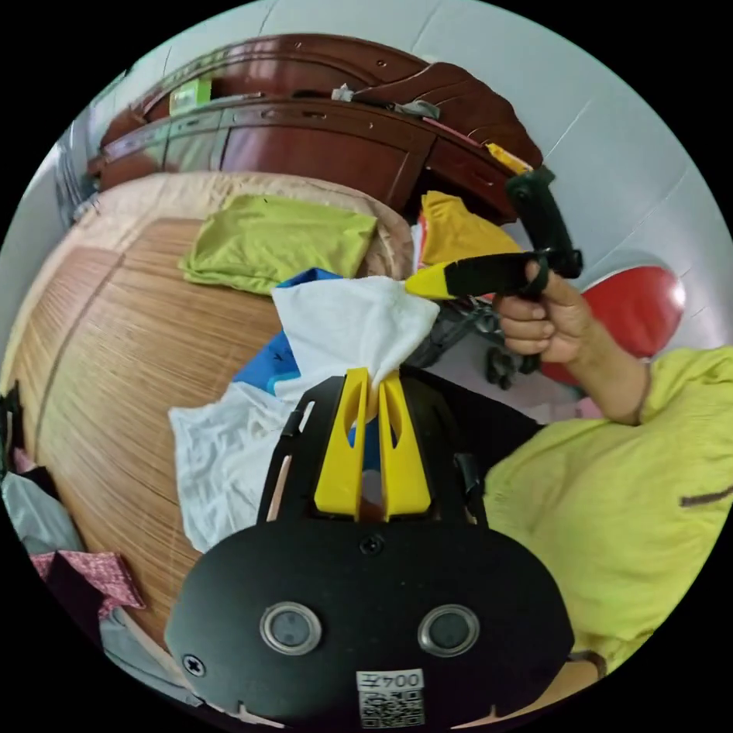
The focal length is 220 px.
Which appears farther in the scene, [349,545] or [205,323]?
[205,323]

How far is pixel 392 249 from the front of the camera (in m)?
0.563

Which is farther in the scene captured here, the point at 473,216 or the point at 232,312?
the point at 473,216

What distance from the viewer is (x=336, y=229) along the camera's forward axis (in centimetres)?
50.6

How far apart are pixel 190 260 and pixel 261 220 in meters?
0.218

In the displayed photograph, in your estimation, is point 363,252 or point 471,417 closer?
point 471,417

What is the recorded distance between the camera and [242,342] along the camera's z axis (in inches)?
15.14

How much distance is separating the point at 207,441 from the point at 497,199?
97.8 centimetres

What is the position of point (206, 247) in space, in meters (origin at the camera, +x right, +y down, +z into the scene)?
(-0.389, -0.290, 0.400)

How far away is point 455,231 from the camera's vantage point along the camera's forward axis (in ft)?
1.619

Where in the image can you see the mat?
(113, 369)

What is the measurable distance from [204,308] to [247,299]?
4.08 inches

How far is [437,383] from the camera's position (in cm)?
39.9

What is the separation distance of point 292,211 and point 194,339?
0.421 meters

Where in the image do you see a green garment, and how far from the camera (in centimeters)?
(278,241), 45.7 centimeters

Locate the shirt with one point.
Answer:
(352, 325)

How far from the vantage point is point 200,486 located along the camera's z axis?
26.2cm

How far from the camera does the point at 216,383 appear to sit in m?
0.343

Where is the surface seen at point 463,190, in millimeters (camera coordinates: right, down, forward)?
(307, -571, 524)

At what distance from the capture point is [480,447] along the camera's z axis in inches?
12.70
